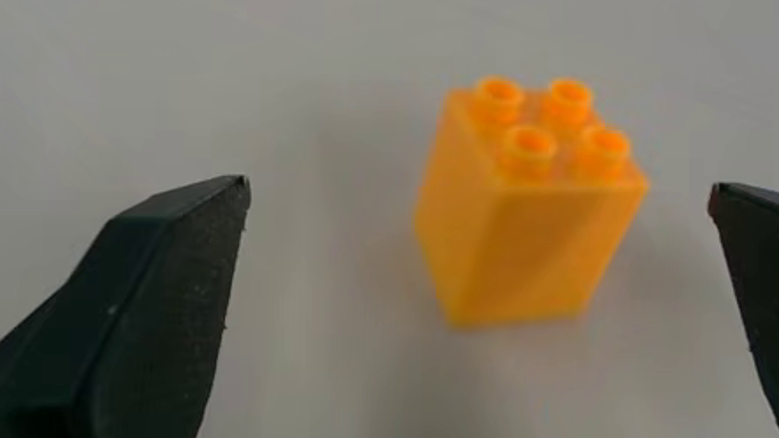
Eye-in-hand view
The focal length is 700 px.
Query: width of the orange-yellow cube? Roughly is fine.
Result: The orange-yellow cube measures 54 mm across.
